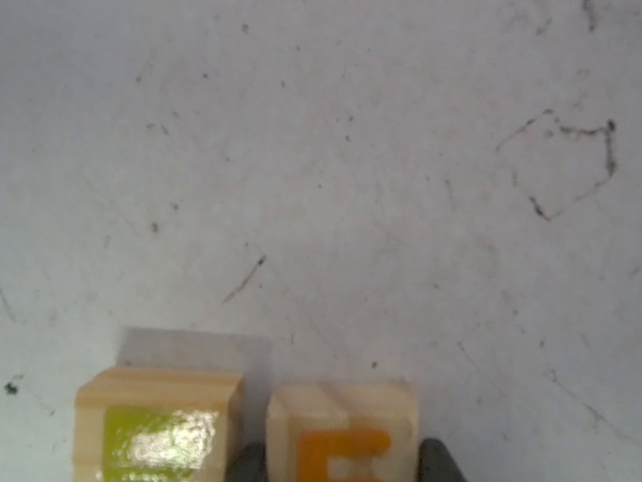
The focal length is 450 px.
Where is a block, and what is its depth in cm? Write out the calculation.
Location: (341, 429)
Edge pixels: (269, 481), (416, 479)
Size in the image = sqrt((416 - 269)^2 + (481 - 479)^2) = 147 px
Physical size ≈ 2.8 cm
Depth = focal length * physical size / size in the image = 450 * 2.8 / 147 = 8.6 cm
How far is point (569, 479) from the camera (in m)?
0.098
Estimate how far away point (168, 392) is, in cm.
8.8
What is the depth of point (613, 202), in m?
0.098
